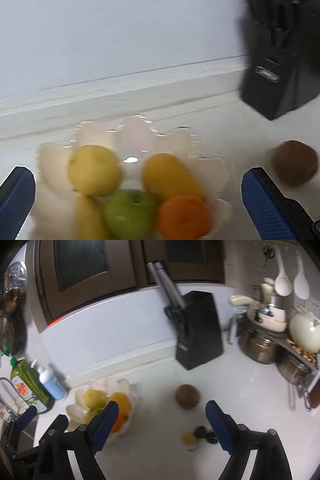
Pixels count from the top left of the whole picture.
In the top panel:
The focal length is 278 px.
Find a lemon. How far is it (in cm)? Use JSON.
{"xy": [95, 170], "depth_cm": 26.3}
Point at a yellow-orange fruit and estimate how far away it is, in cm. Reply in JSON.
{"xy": [170, 176], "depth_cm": 26.8}
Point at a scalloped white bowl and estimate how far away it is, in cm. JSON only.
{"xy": [213, 172], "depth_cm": 26.4}
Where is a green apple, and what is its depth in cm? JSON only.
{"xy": [131, 215], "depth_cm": 22.7}
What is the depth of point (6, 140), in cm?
38.1
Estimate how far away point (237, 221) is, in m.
0.268
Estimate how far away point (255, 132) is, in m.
0.399
